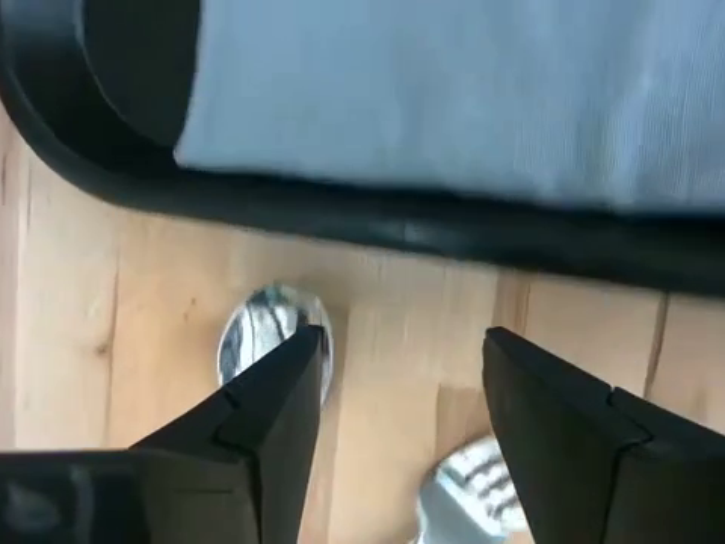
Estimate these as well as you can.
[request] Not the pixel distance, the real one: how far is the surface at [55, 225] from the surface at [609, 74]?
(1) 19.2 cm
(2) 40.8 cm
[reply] 1
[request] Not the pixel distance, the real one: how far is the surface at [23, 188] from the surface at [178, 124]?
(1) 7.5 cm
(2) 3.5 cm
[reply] 1
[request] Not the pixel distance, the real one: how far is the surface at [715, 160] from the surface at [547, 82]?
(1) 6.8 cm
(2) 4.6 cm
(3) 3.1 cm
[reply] 2
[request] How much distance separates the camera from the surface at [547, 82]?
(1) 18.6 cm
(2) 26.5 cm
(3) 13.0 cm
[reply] 3
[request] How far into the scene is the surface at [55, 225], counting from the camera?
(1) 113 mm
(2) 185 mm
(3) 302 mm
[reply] 2
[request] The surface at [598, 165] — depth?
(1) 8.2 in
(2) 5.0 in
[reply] 2
